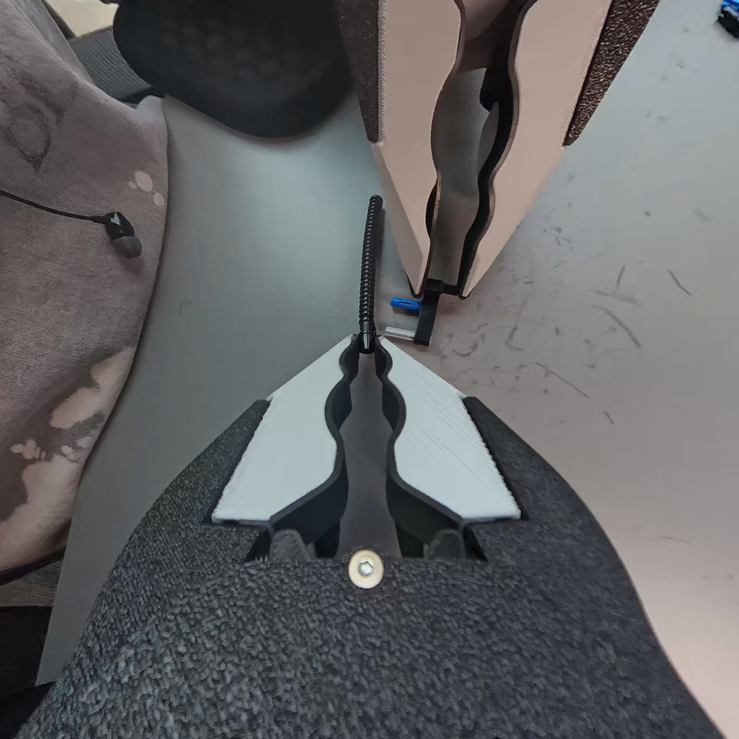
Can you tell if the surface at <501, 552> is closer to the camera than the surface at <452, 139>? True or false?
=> True.
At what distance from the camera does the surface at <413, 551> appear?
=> About 5.6 inches.
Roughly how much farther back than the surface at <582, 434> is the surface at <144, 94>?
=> About 3.5 inches.
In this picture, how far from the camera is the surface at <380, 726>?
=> About 1.5 inches.
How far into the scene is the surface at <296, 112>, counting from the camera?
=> About 7.2 inches.
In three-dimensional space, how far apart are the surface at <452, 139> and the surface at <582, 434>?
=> About 6.7 inches.
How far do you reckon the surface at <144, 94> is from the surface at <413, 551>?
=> About 13.9 inches.
